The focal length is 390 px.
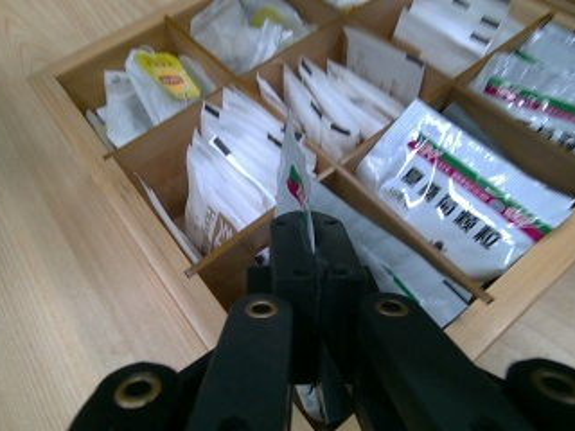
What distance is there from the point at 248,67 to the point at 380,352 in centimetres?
16.6

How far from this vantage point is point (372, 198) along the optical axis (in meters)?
0.148

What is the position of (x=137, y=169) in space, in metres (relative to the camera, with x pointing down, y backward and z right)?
(-0.021, -0.178, -0.070)

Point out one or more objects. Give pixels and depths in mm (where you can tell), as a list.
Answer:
- small white packet (295, 184)
- yellow tag (164, 74): 200 mm

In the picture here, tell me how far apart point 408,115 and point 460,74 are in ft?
0.127

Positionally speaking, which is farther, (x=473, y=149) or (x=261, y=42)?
(x=261, y=42)

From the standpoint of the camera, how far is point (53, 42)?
0.326 metres

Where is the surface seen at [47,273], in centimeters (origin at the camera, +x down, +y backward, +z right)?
(3.4, -21.9, -13.8)

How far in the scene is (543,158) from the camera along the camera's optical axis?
0.162 meters

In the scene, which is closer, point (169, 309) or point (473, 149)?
point (473, 149)

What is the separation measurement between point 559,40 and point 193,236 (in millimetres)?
196

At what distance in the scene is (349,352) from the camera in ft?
0.256

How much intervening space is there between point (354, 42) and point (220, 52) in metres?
0.075

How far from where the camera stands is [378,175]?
0.162 meters

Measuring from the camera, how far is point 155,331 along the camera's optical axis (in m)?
0.200

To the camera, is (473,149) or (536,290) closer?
(536,290)

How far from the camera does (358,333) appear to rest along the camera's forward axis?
2.84 inches

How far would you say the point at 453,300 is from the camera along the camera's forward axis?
124mm
